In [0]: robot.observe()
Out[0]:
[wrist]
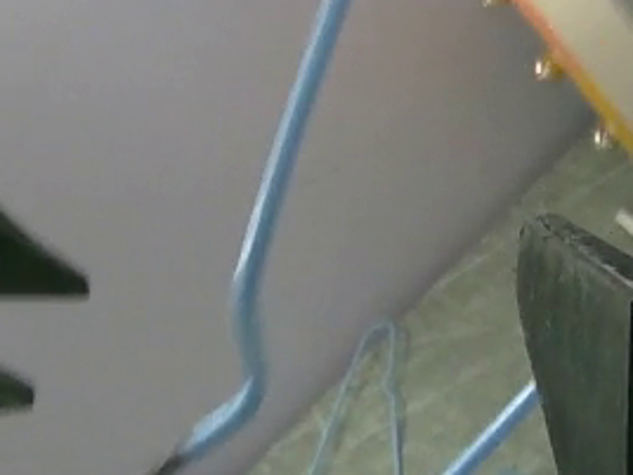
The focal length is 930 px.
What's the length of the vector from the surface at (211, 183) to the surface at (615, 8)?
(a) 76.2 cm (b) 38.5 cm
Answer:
(b) 38.5 cm
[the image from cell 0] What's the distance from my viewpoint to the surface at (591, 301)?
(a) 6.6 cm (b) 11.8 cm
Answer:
(b) 11.8 cm
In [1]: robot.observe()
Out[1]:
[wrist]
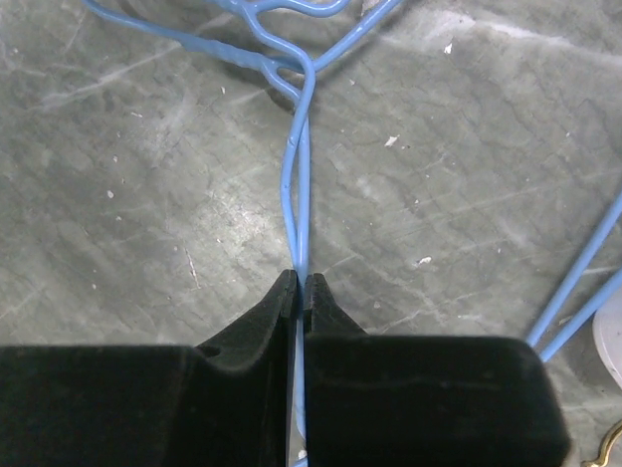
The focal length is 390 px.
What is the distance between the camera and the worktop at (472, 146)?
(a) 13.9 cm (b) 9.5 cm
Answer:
(a) 13.9 cm
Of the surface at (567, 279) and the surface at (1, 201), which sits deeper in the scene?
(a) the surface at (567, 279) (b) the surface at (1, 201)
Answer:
(b) the surface at (1, 201)
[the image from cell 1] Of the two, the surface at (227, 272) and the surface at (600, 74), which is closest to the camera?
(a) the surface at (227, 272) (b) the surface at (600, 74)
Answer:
(b) the surface at (600, 74)
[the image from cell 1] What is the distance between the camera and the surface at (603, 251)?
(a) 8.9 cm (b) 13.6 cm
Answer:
(b) 13.6 cm
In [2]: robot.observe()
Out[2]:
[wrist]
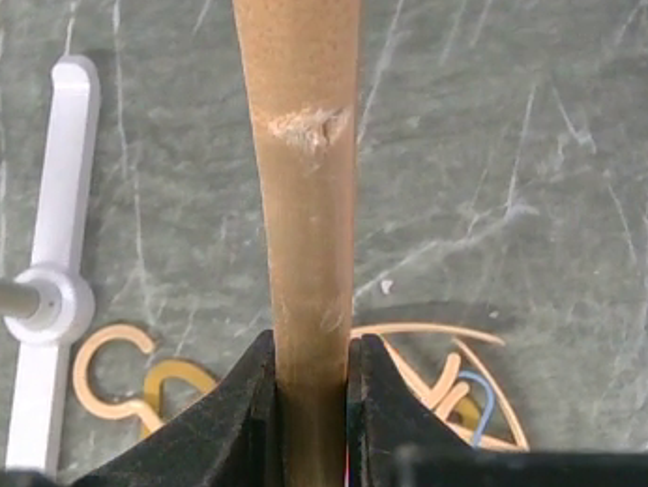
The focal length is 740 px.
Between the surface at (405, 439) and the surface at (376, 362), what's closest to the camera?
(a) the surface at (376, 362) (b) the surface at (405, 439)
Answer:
(b) the surface at (405, 439)
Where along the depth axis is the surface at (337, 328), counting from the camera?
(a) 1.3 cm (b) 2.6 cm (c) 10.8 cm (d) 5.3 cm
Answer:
(c) 10.8 cm
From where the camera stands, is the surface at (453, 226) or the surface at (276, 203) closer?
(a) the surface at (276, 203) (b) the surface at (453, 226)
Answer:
(a) the surface at (276, 203)
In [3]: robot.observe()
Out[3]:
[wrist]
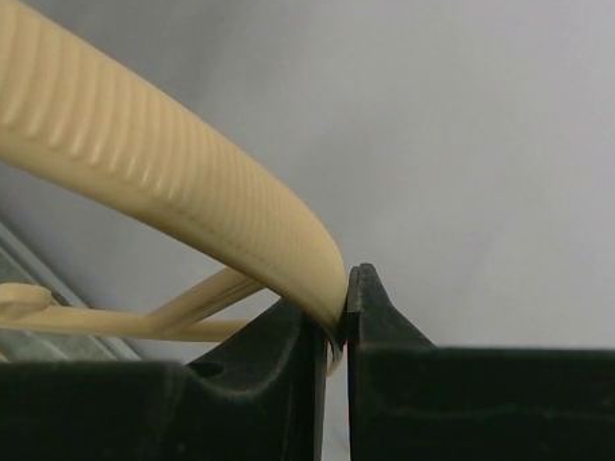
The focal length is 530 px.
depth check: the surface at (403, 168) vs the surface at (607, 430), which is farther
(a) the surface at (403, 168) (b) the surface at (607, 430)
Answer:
(a) the surface at (403, 168)
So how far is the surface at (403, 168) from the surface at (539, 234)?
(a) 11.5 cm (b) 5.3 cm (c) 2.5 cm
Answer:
(a) 11.5 cm
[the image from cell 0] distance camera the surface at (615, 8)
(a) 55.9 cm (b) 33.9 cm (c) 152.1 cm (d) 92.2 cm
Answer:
(a) 55.9 cm
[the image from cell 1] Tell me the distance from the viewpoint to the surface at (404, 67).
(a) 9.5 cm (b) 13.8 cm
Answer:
(b) 13.8 cm
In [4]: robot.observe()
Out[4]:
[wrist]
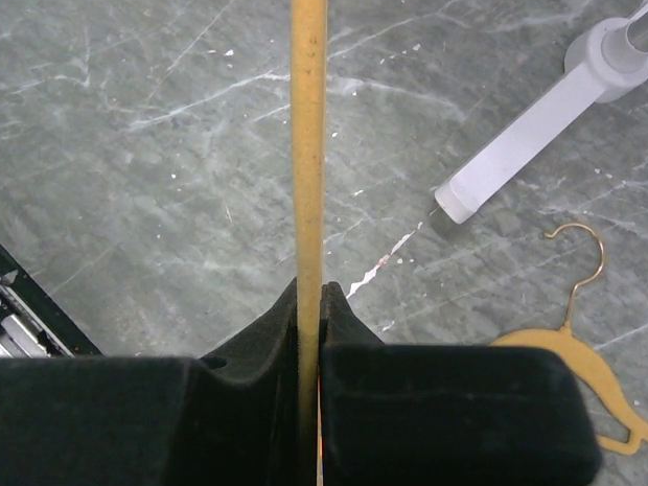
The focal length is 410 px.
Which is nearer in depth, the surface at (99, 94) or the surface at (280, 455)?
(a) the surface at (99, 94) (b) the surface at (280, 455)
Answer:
(b) the surface at (280, 455)
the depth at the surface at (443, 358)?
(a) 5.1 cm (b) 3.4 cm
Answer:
(b) 3.4 cm
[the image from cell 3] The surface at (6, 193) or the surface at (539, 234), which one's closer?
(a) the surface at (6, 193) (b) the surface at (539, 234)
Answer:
(b) the surface at (539, 234)
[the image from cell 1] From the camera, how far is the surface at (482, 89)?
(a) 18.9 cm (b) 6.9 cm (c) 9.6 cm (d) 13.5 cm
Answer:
(d) 13.5 cm
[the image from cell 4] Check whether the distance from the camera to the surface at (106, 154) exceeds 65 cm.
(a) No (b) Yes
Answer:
(a) No
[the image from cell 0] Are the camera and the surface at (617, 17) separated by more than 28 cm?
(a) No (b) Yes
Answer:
(b) Yes
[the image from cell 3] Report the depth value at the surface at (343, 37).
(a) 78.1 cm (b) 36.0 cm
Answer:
(b) 36.0 cm
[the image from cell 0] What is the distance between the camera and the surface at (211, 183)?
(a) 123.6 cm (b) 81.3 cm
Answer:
(b) 81.3 cm
